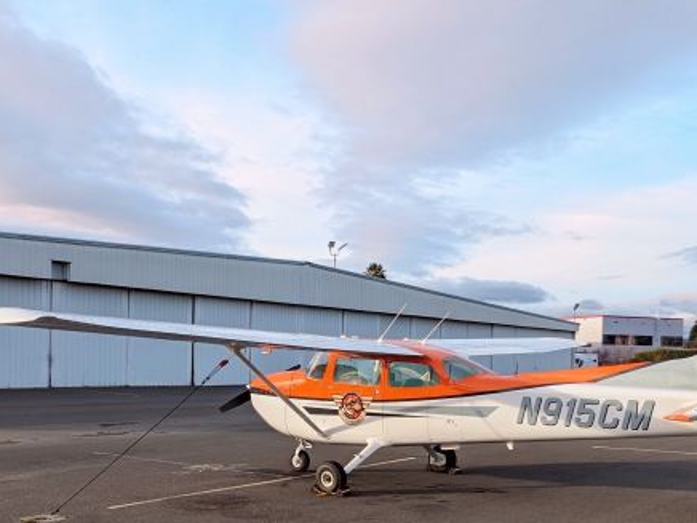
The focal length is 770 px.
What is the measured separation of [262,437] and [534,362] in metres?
43.4

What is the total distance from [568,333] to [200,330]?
56131 mm

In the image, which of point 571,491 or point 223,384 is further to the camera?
point 223,384

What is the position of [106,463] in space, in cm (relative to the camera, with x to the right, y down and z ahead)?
(-373, 311, 1199)

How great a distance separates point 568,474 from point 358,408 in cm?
371

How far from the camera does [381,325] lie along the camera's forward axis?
42.5m

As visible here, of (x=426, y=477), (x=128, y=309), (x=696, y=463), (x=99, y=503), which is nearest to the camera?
(x=99, y=503)

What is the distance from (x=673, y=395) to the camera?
28.3 feet

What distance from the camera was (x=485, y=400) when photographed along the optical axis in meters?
9.59

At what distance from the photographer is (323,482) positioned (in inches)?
376

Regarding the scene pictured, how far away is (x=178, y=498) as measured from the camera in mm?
9312

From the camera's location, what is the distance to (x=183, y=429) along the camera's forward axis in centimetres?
1733

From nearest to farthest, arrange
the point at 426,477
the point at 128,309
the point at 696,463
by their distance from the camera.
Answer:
1. the point at 426,477
2. the point at 696,463
3. the point at 128,309

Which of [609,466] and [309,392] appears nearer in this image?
[309,392]

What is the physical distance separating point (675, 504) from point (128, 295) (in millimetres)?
27436

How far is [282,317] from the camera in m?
38.1

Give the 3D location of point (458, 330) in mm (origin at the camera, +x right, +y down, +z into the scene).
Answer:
(6853, 4308, 47757)

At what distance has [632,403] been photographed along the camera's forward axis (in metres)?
8.77

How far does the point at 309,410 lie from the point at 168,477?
2.22 metres

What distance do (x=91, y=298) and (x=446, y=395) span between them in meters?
25.2

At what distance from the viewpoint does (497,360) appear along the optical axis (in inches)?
1874

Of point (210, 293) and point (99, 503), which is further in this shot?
point (210, 293)

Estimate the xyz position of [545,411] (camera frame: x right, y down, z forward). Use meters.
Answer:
(2.39, 1.82, 9.19)
